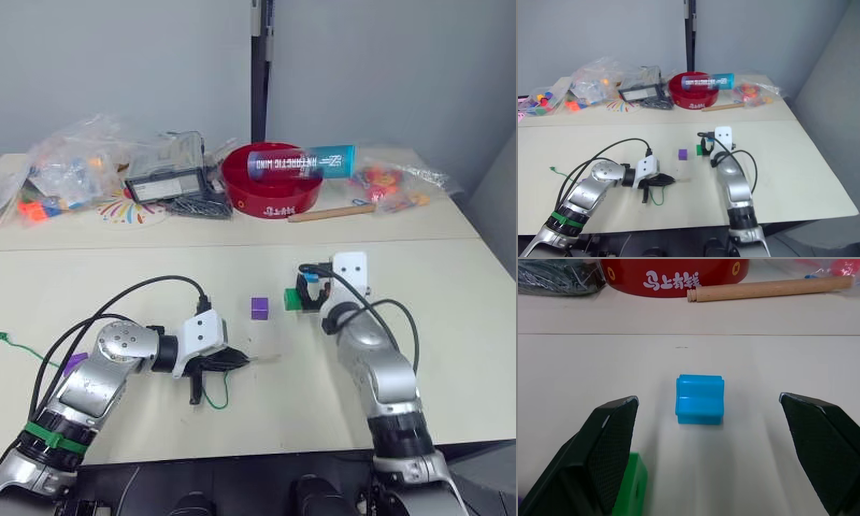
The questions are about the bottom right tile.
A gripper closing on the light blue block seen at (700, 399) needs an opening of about 2.9 centimeters.
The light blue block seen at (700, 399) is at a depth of 12.5 centimeters.
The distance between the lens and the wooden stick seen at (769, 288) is 23.8 centimeters.
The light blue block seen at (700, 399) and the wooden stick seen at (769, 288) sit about 18.5 centimeters from each other.
